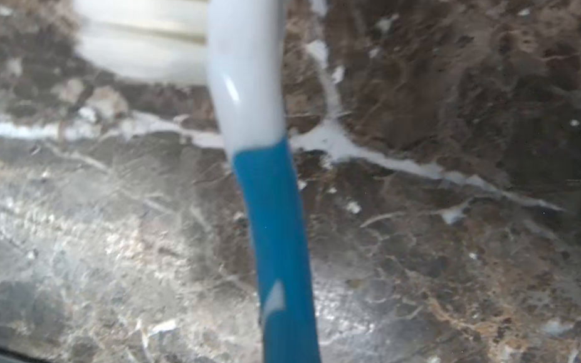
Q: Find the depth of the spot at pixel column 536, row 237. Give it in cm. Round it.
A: 18cm
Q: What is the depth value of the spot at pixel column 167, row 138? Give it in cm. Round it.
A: 16cm
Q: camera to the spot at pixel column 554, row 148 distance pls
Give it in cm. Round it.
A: 17cm
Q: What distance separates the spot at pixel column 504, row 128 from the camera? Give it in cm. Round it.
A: 17cm
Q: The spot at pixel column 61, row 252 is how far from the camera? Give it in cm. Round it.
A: 16cm
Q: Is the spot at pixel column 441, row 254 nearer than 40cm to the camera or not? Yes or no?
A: yes
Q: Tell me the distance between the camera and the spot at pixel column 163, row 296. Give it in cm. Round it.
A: 16cm
